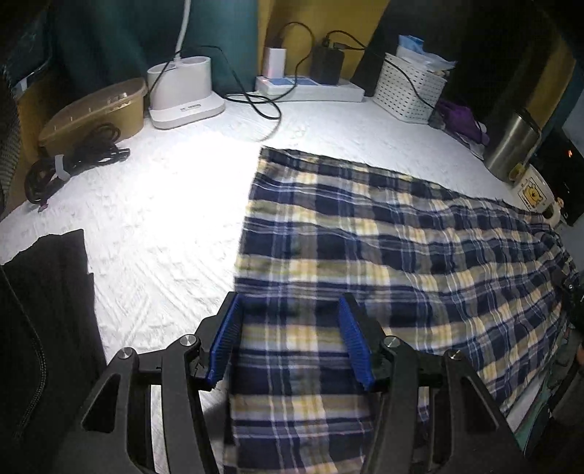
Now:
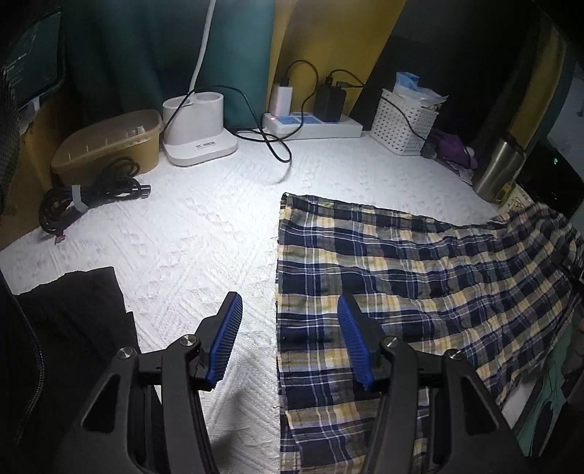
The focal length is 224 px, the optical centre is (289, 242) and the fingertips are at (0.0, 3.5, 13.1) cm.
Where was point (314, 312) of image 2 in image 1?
[279, 279]
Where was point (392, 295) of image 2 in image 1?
[381, 265]
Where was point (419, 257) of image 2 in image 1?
[419, 225]
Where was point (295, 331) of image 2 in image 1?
[253, 300]
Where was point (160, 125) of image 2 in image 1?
[142, 90]
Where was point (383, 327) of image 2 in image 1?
[367, 304]
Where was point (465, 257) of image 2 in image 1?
[476, 230]
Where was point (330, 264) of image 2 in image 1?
[306, 223]
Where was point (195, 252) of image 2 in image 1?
[161, 211]
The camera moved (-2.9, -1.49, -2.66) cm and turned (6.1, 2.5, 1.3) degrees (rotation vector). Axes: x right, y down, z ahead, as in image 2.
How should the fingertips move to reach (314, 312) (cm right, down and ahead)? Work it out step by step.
Same point in image 1: (279, 279)
Lens distortion: small
Without the rotation = (279, 279) rotated by (-6.1, -2.5, -1.3) degrees = (270, 305)
Disparity in x = 270 - 314 = -44 px
Pixels from centre = 270 - 289 = -19 px
Depth = (focal length * move right - pixels from centre * move ahead) / disparity = (224 * (-2.9) - (-19) * (-2.66)) / (-44) = (-649.6 - 50.54) / (-44) = -700.14 / (-44) = 15.9 cm
Right of the camera ≈ 1.8 cm
Down from the camera ≈ 5.2 cm
Offset = (right, down, depth) - fingertips = (1.8, 5.2, 15.9) - (0.0, 3.5, 13.1) = (1.8, 1.7, 2.8) cm
Between the fingers? no
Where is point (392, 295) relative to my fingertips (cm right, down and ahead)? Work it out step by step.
Same point in image 1: (381, 265)
Lens distortion: too large to triangulate
Depth by eye ≈ 16.9 cm
Right of the camera ≈ 8.6 cm
Down from the camera ≈ 4.4 cm
Offset = (right, down, depth) - fingertips = (8.6, 4.4, 16.9) - (0.0, 3.5, 13.1) = (8.6, 0.9, 3.8) cm
Between the fingers? no
